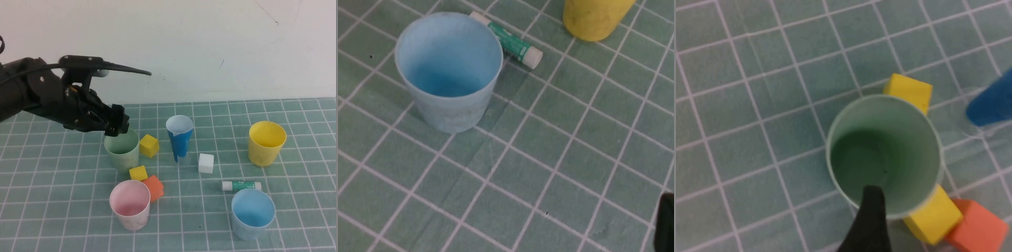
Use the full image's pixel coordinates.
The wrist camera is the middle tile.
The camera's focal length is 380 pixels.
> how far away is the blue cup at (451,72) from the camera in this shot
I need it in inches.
14.1in
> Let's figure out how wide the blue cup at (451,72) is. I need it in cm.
7.8cm
